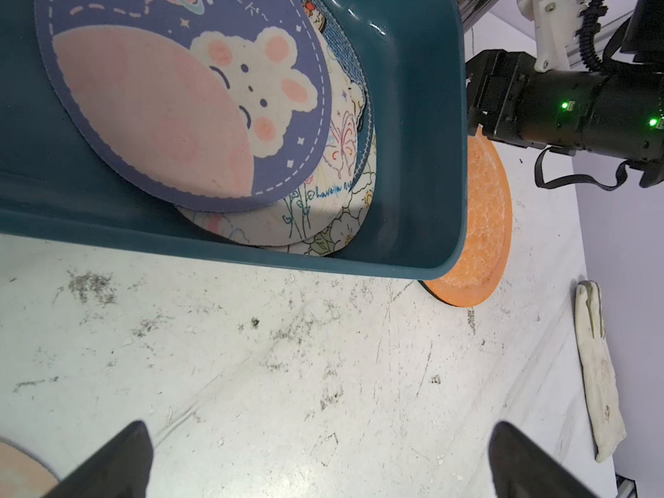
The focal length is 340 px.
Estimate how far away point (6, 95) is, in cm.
17.1
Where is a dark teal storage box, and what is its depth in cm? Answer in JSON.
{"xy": [419, 111], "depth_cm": 31.1}
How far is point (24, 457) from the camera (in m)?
0.163
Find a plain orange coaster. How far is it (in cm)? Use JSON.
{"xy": [487, 213], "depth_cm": 40.6}
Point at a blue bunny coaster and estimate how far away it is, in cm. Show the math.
Position in the image: (184, 111)
Edge pixels: (52, 83), (329, 83)
Apparent size = 329 − 52 = 277 px
Physical size ≈ 16.9 cm
Distance from the camera = focal length × physical size ÷ apparent size = 340 × 16.9 ÷ 277 = 20.7 cm
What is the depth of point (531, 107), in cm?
29.2
